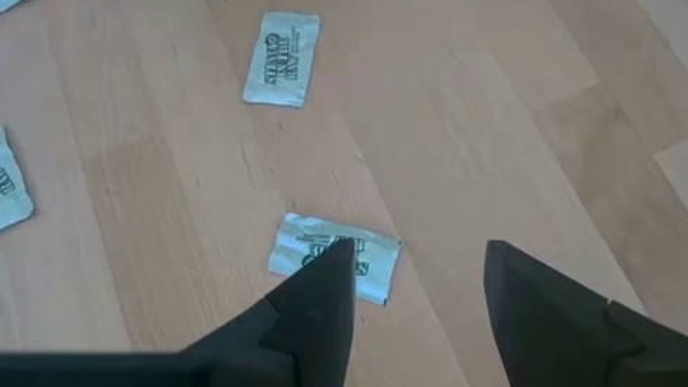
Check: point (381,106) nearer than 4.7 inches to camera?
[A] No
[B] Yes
A
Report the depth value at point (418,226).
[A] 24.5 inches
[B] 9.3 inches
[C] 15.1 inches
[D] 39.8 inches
B
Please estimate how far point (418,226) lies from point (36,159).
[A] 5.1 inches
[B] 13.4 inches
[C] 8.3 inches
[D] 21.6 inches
C
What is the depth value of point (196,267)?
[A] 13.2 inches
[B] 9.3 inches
B
